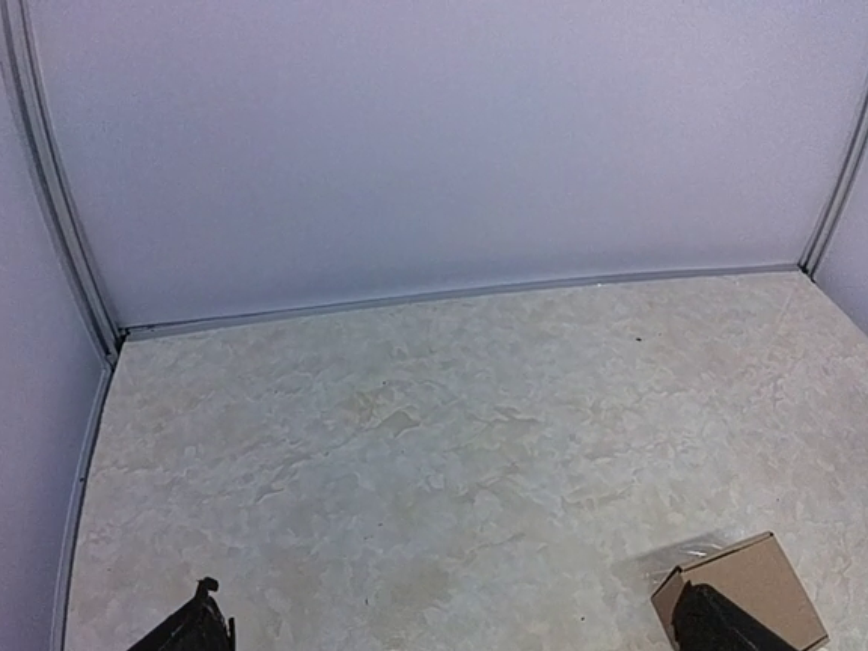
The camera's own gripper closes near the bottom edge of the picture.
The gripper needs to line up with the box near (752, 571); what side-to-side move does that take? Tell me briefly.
Around 24.1 centimeters to the right.
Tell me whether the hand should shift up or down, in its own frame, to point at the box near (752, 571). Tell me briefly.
It's down in the gripper's frame.
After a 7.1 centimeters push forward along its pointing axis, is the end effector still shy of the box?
yes
